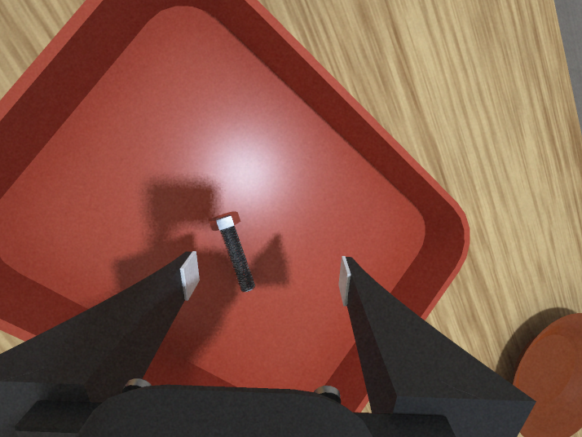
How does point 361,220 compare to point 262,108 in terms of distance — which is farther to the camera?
point 361,220

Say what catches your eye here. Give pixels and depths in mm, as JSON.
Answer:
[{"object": "tray", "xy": [191, 152], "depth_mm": 198}, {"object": "bolt", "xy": [234, 248], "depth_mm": 200}, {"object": "plate", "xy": [554, 379], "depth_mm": 324}]

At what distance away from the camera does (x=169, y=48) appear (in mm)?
187

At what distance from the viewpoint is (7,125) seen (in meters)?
0.140

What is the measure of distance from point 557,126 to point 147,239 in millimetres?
411

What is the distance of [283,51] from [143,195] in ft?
0.451

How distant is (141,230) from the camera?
7.70 inches

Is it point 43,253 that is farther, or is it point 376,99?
point 376,99

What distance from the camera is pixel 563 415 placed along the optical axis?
0.322 metres

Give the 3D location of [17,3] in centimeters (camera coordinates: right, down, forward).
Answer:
(-16.8, -13.2, 16.7)

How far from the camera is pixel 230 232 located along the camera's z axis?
0.198 meters

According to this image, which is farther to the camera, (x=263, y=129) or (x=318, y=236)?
(x=318, y=236)

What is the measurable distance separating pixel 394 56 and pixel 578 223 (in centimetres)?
29.1

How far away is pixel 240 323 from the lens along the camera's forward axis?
8.73 inches

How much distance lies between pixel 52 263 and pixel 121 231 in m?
0.048

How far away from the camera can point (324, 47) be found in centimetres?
21.6

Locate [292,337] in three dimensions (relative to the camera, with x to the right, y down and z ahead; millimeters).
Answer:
(2, 103, 235)

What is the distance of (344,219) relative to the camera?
23.4cm
